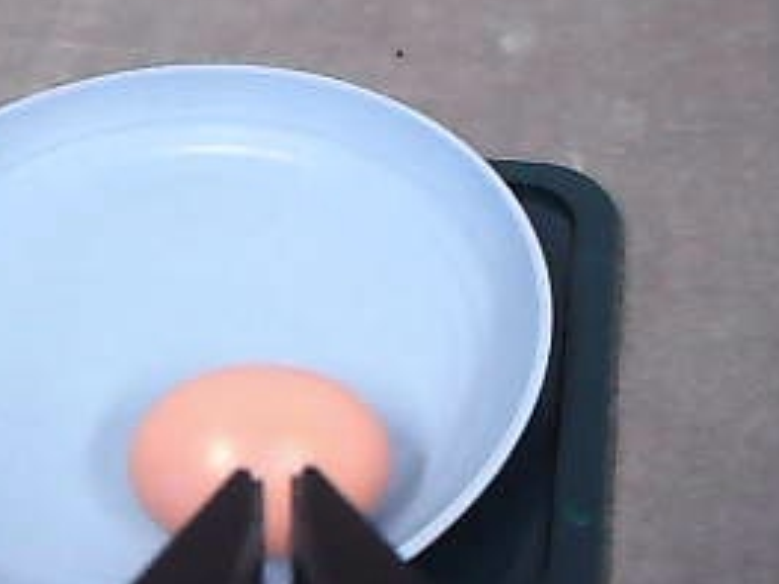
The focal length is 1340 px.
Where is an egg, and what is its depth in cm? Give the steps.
Pixel: (268, 419)
Edges: (131, 459), (389, 459)
Size in the image = 389 - 131 = 258 px
Actual size ≈ 5.8 cm
Depth = focal length × actual size / size in the image = 1340 × 5.8 / 258 = 30.1 cm
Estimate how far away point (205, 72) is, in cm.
41.4
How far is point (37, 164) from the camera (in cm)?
40.6
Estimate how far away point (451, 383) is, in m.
0.342
